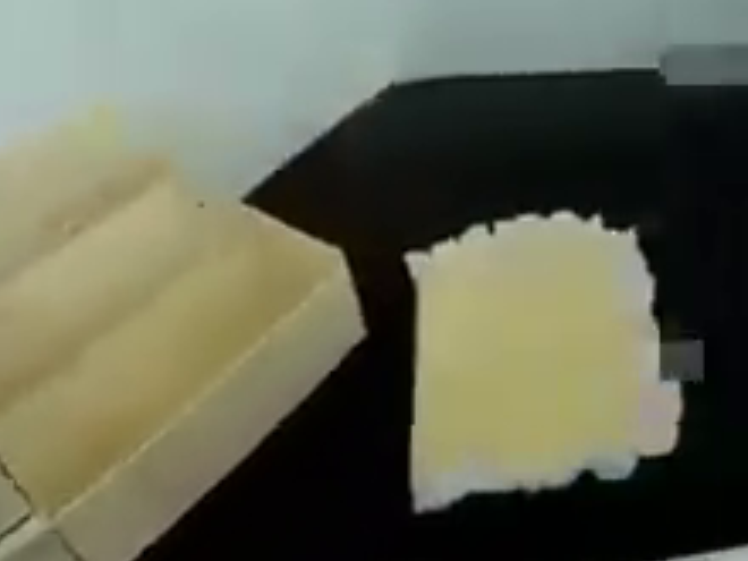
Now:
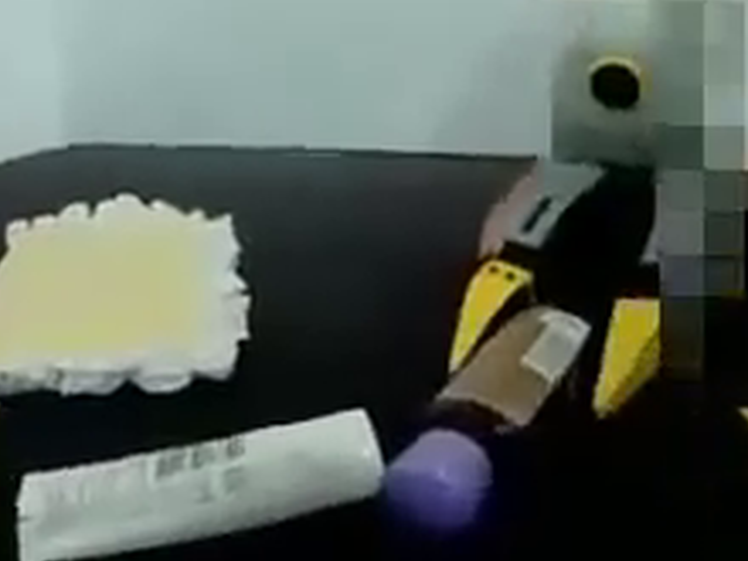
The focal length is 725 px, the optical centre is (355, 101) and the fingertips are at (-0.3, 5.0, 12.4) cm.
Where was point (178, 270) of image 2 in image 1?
[598, 312]
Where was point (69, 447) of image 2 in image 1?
[545, 550]
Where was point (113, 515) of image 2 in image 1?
out of view
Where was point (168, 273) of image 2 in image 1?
[589, 318]
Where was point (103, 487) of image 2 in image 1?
out of view
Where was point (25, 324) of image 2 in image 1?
[472, 416]
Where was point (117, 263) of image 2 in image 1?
[535, 306]
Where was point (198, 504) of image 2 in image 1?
out of view
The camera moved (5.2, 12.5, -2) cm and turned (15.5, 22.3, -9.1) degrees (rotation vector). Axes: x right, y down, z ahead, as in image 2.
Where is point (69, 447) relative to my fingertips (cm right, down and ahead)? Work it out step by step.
Same point in image 1: (545, 550)
Lens distortion: too large to triangulate
Estimated depth: about 20.9 cm
Right of the camera: about -9.6 cm
Down from the camera: about 11.6 cm
From the fingertips = (right, down, depth) - fingertips = (-9.6, 11.6, 20.9) - (-0.3, 5.0, 12.4) = (-9.3, 6.6, 8.5) cm
Would closing now pinch that exact spot? no
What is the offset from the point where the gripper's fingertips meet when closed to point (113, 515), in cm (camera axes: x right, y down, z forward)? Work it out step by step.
Same point in image 1: out of view, so can't triangulate
Estimated depth: about 16.7 cm
Right of the camera: about -6.6 cm
Down from the camera: about 11.3 cm
From the fingertips = (right, down, depth) - fingertips = (-6.6, 11.3, 16.7) - (-0.3, 5.0, 12.4) = (-6.3, 6.3, 4.3) cm
Would closing now pinch that exact spot? no
